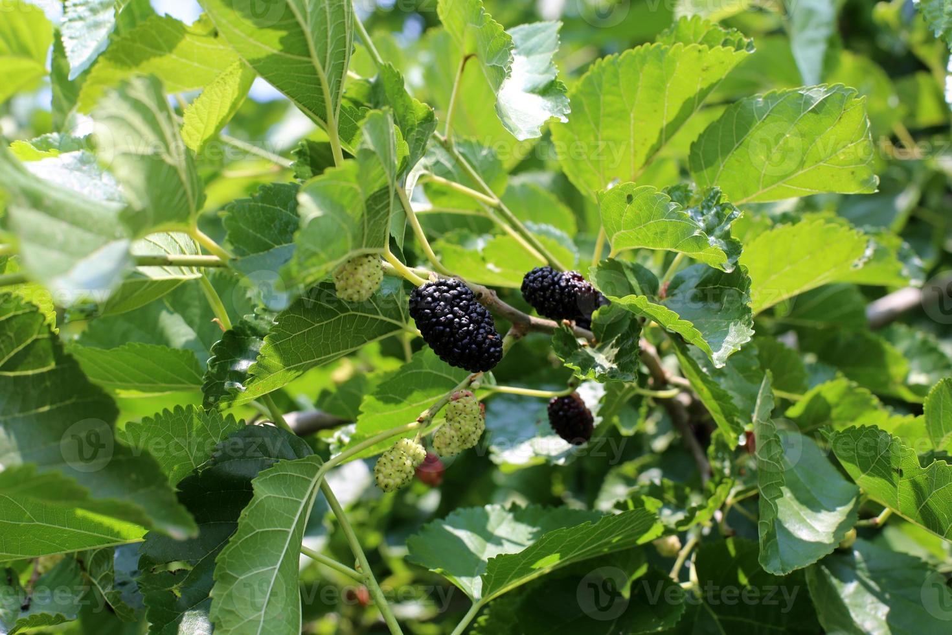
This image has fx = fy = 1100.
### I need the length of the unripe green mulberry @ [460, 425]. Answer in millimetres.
around 16 mm

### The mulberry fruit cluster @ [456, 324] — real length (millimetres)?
around 24 mm

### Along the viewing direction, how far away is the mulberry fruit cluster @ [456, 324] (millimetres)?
around 244 mm

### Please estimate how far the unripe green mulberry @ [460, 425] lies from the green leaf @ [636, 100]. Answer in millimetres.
around 101 mm

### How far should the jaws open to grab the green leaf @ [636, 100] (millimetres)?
around 45 mm

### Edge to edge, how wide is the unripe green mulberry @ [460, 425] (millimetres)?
around 9 mm

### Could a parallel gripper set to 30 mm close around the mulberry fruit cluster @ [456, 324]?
yes

